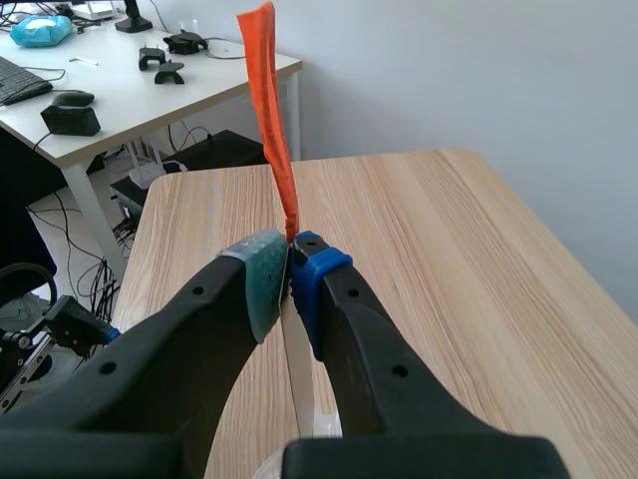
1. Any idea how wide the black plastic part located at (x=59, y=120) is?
Around 5.8 cm, I'd say.
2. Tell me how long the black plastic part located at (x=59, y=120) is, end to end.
around 10.5 cm
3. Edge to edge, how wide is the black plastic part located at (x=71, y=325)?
My estimate is 5.0 cm.
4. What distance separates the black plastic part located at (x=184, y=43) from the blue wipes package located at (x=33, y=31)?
They're about 49.9 cm apart.
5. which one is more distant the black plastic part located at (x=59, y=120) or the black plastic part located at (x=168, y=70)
Farther: the black plastic part located at (x=168, y=70)
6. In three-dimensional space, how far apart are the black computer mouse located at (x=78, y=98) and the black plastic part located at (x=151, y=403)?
Around 101.4 cm, point to point.
